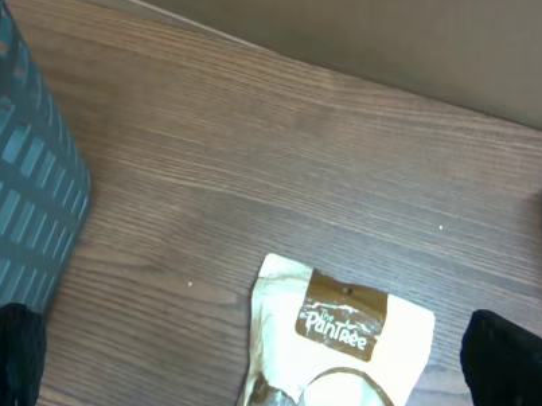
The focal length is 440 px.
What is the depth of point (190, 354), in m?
0.37
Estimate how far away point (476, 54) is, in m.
0.40
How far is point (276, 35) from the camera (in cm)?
47.7
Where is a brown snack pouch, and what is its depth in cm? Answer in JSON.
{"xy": [342, 336], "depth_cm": 35.7}
